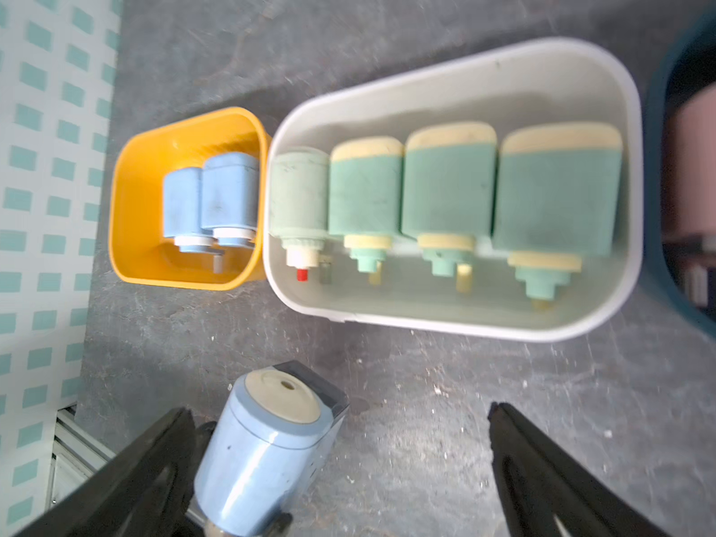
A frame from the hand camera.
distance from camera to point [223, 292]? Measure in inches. Estimated at 14.2 in.
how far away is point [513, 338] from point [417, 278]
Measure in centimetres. That's roughly 9.9 cm.
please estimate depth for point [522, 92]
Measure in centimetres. I'd say 21.0 cm.
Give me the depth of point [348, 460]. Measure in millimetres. Approximately 288 mm.
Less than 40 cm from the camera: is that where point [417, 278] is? yes
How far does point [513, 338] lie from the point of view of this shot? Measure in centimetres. Roughly 18.0 cm.
